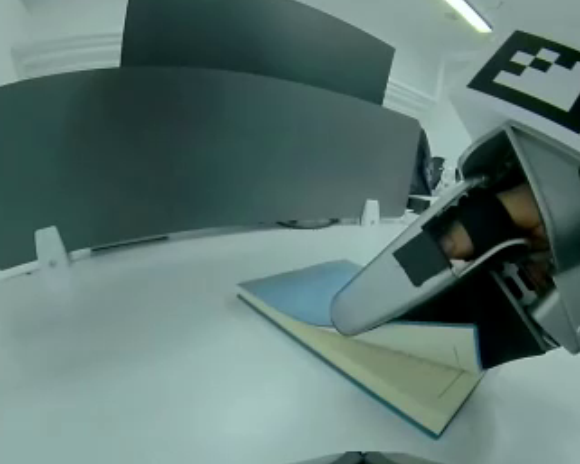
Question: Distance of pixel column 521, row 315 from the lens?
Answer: 114 mm

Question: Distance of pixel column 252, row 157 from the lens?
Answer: 473 mm

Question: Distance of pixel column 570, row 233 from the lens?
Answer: 69 mm

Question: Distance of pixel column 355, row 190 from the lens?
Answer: 579 mm

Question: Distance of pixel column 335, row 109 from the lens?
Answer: 513 mm

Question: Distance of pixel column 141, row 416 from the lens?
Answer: 128 mm

